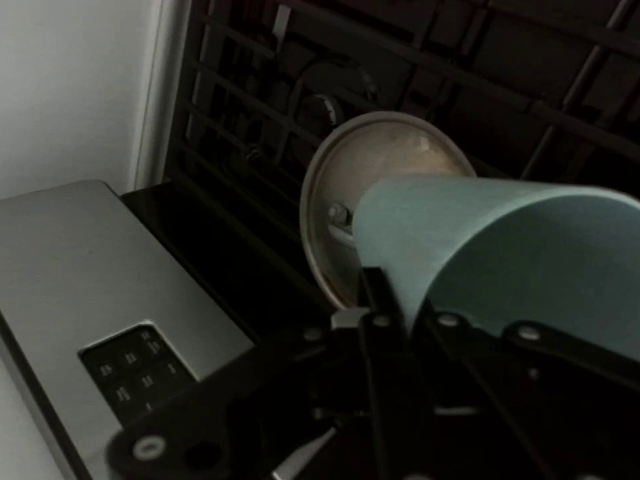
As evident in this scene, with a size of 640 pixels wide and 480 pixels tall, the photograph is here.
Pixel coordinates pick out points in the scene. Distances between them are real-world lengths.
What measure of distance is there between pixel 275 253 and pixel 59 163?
0.351 meters

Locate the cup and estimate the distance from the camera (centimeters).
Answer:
(436, 221), 15.2 centimeters

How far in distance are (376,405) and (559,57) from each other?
33.9cm

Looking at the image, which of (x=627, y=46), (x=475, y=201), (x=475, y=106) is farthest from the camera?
(x=475, y=106)

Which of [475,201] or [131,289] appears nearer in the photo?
[475,201]

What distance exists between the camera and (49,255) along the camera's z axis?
51.6 centimetres

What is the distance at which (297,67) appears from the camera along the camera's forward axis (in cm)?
52.3

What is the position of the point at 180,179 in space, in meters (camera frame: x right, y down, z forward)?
(-0.201, -0.088, 0.697)

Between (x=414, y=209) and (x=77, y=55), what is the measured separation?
0.604 meters

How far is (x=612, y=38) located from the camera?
12.32 inches

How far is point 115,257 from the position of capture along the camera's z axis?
1.771ft

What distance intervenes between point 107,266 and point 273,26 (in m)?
0.318

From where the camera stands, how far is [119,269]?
1.718 ft

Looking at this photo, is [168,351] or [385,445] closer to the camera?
[385,445]

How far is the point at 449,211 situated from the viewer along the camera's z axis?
0.153 meters

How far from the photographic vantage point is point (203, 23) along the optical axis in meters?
0.605

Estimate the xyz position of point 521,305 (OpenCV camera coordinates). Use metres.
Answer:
(0.084, 0.027, 0.207)

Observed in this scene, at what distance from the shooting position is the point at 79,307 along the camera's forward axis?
46.9cm
